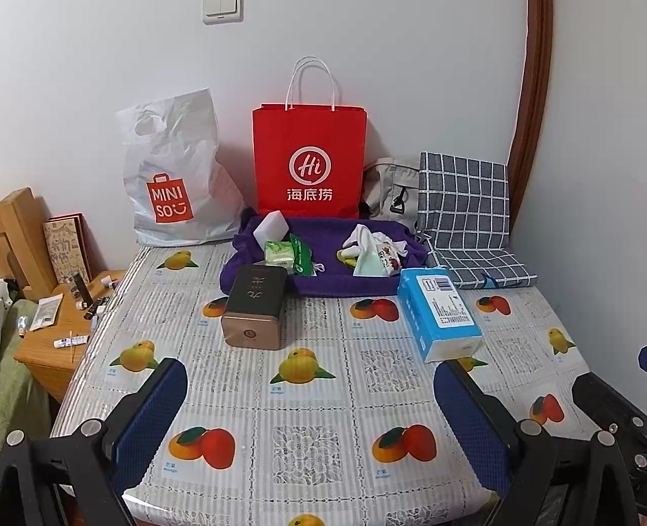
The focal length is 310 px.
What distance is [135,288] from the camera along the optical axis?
511 mm

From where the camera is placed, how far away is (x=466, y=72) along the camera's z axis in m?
0.62

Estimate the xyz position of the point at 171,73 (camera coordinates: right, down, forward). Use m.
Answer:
(-0.342, -0.440, 0.554)

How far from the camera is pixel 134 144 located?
46.8cm

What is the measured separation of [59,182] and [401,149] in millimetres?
966

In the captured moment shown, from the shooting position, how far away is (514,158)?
0.75m

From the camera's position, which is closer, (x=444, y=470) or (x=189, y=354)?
(x=444, y=470)

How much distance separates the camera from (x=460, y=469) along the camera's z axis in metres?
0.29

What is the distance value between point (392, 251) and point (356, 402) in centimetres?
30.0

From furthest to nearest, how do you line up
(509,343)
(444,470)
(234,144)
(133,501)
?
(234,144) > (509,343) > (444,470) > (133,501)

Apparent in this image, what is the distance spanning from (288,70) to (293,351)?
583 millimetres

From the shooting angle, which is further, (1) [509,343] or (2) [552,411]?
(1) [509,343]

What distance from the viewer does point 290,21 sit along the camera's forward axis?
53.0 centimetres

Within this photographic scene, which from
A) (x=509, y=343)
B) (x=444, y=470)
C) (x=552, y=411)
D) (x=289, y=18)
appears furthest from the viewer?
(x=289, y=18)

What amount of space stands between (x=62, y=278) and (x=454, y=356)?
3.548 feet

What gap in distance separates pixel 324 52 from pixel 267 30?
13.7 cm

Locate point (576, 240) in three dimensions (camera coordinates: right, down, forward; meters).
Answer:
(0.624, -0.062, 0.576)

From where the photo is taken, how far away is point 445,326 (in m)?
0.41

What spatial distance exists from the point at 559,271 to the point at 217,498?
33.85 inches

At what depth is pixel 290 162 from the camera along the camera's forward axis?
0.61m

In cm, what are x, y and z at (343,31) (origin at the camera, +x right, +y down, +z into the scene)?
(5.1, -52.1, 55.4)

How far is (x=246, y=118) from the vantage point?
651mm
